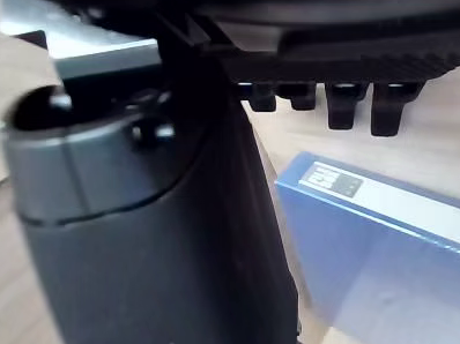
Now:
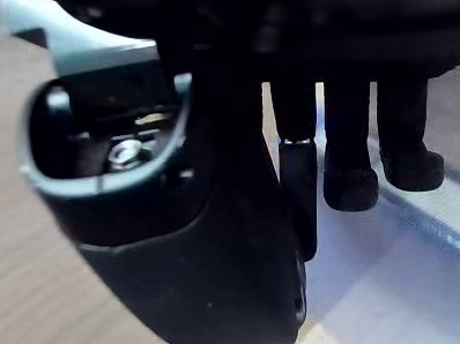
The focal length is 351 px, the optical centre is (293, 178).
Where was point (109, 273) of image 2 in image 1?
on the gripper
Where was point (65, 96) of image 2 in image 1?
on the gripper
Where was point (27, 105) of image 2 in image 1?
on the gripper
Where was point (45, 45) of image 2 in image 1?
on the gripper
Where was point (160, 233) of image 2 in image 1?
on the gripper
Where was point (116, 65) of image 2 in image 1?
on the gripper
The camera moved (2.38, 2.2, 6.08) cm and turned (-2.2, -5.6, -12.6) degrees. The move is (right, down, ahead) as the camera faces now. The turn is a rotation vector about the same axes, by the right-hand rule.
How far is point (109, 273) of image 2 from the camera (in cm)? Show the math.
Match in image 1: it moves with the camera, so can't triangulate
Depth: about 5.5 cm
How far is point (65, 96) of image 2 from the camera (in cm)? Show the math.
Match in image 1: it moves with the camera, so can't triangulate
Depth: about 5.0 cm
